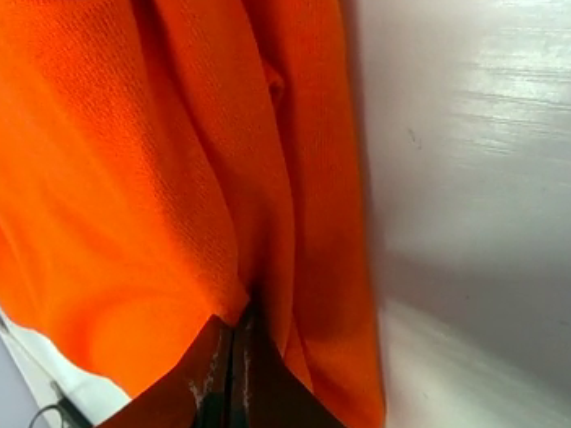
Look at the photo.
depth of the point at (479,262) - 12.0 centimetres
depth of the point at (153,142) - 11.5 centimetres
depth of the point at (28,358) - 72.3 centimetres
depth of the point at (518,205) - 10.7 centimetres
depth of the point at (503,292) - 11.9 centimetres
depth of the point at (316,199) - 13.0 centimetres
